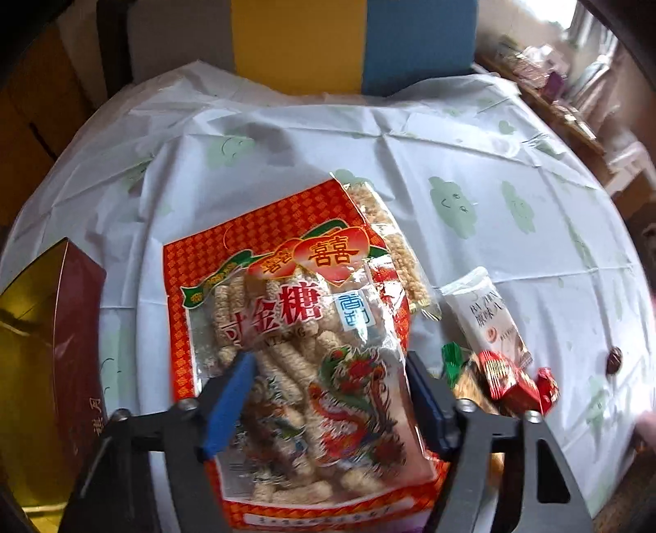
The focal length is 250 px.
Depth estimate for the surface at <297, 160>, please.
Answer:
Maybe 20.2 cm.
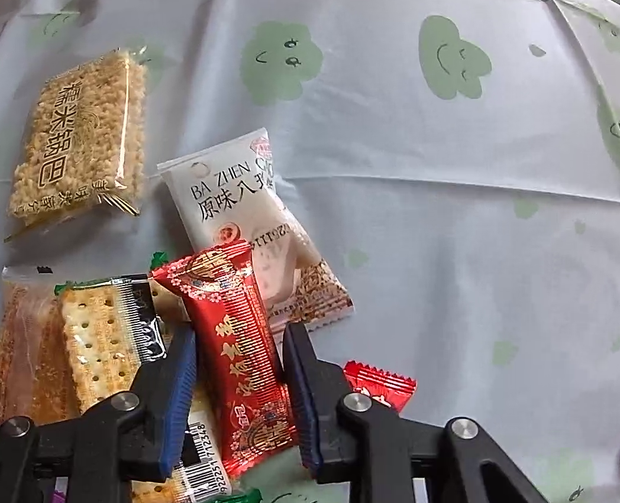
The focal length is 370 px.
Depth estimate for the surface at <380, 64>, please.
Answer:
Maybe 17.3 cm.
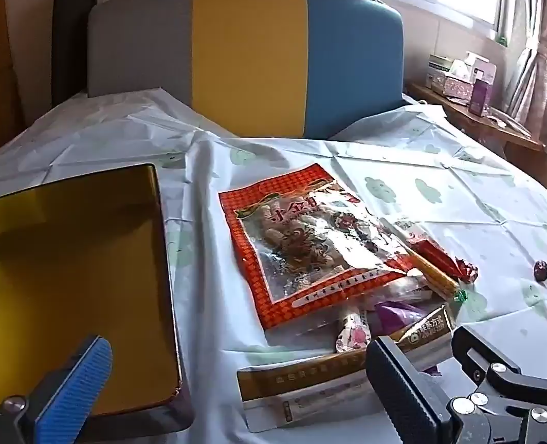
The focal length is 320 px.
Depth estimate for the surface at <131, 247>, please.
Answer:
Maybe 29.7 cm.
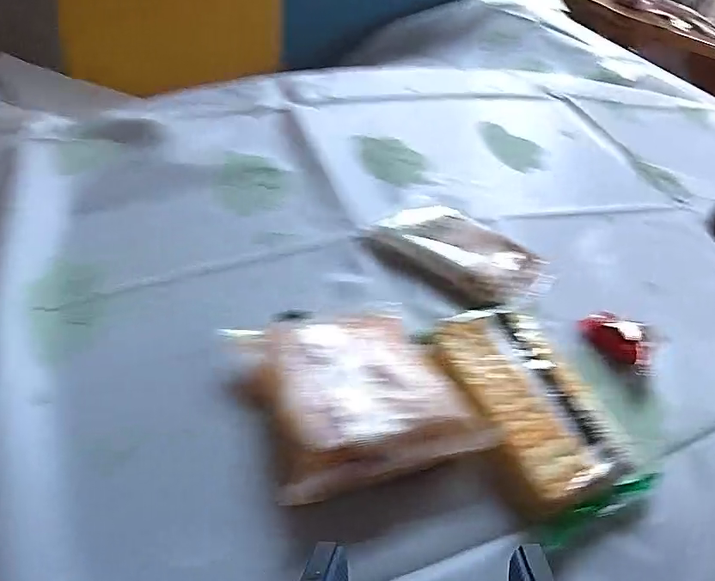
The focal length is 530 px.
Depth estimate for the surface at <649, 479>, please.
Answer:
Maybe 17.5 cm.
